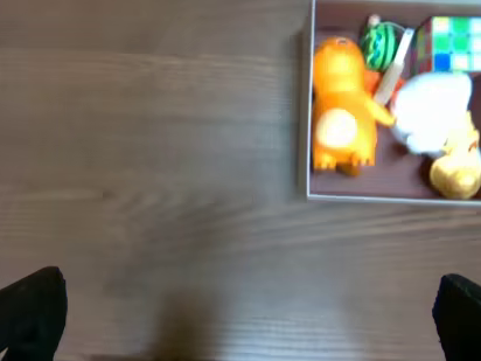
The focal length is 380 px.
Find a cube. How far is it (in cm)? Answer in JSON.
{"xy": [451, 50], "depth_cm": 38.6}
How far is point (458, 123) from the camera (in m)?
0.373
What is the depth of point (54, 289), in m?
0.089
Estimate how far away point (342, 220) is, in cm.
43.1
